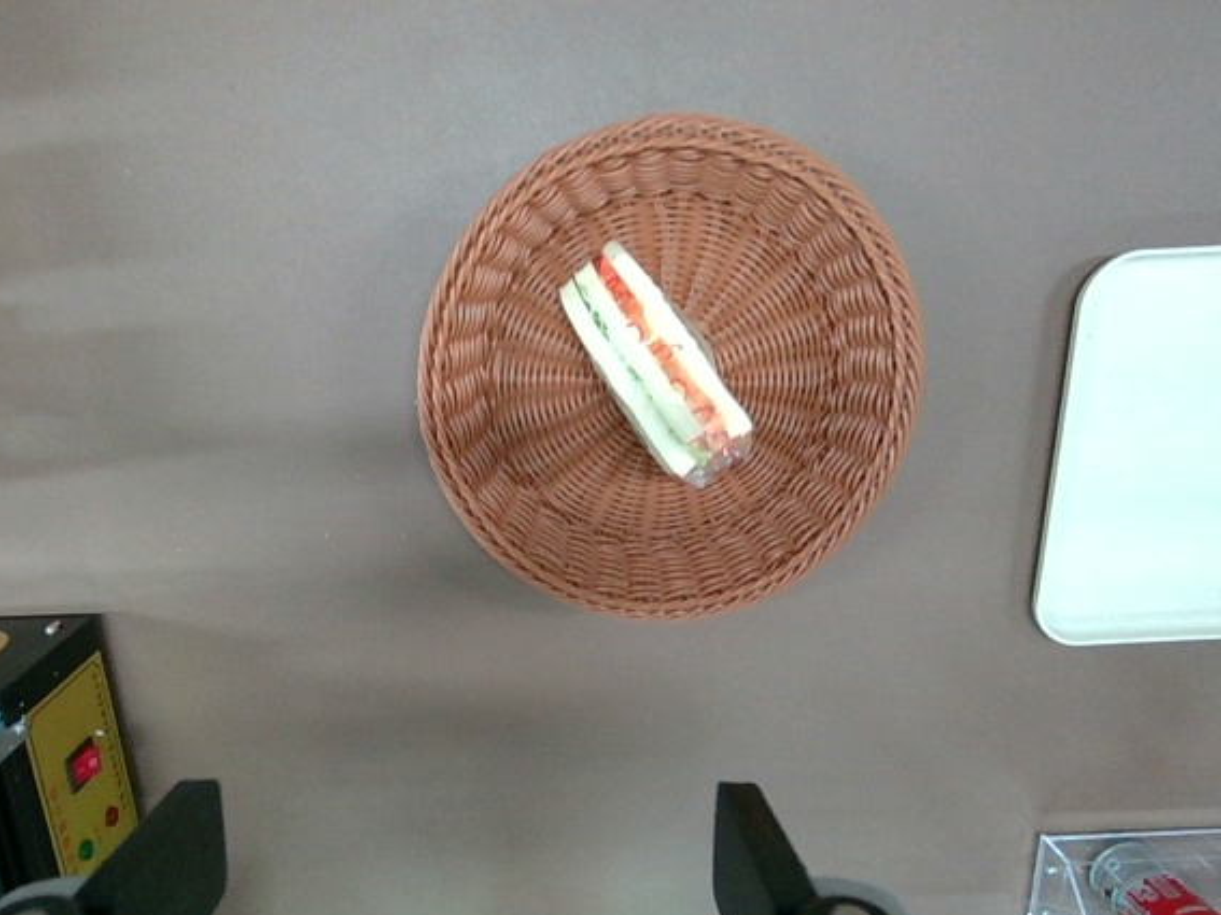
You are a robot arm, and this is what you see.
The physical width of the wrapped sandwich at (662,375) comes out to 5.2 centimeters.
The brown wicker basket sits 51.4 centimeters from the camera.
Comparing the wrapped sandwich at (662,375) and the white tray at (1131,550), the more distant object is the white tray.
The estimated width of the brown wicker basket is 29.0 centimeters.
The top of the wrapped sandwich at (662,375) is 13.3 centimeters above the table.
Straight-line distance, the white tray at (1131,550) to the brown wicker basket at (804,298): 29.9 centimeters.
